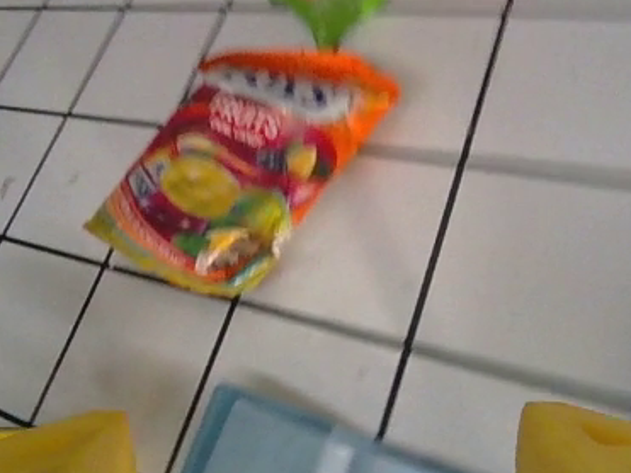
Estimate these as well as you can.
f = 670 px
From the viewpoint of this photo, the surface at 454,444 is 0.29 m away.
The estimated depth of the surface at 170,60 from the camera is 0.47 m.
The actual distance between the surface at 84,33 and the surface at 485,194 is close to 0.36 m.
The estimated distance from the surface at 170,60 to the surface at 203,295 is 0.19 m.
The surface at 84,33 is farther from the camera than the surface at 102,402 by 0.15 m.
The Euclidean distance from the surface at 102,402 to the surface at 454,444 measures 0.19 m.
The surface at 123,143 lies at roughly 0.45 m from the camera.
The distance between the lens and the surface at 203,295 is 0.37 m.
